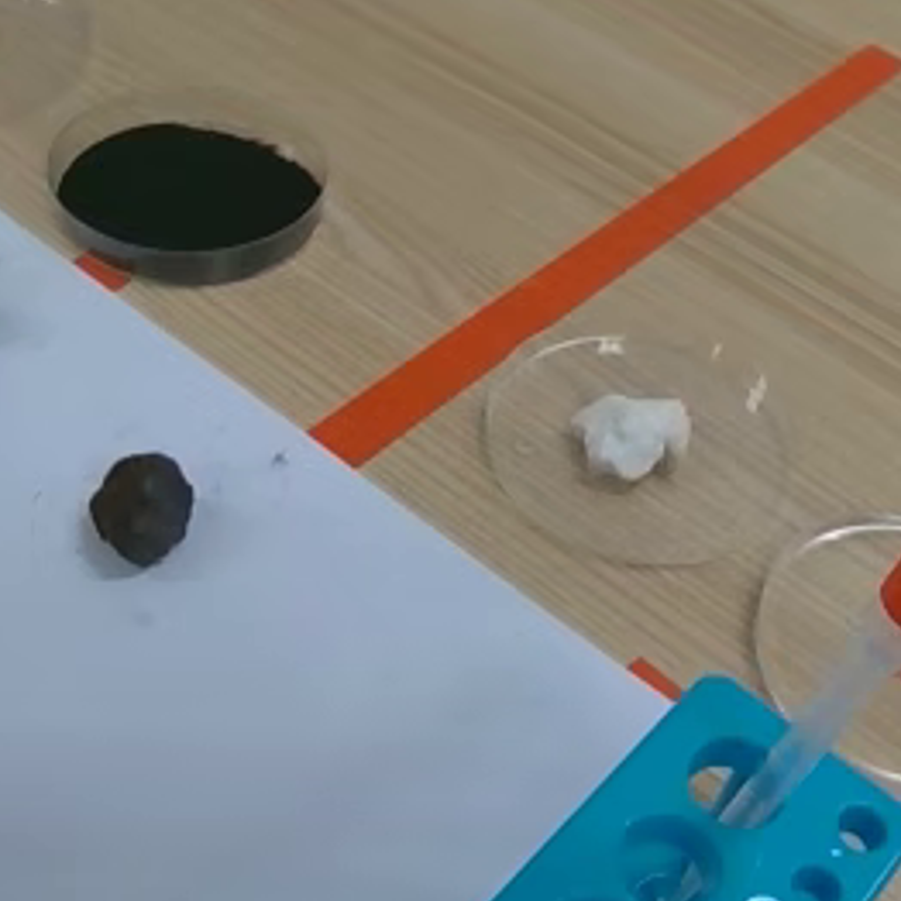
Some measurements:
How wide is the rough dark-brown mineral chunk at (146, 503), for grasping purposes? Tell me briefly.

The rough dark-brown mineral chunk at (146, 503) has a width of 2.6 centimeters.

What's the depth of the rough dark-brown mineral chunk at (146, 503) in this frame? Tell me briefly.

The rough dark-brown mineral chunk at (146, 503) has a depth from the camera of 34.0 centimeters.

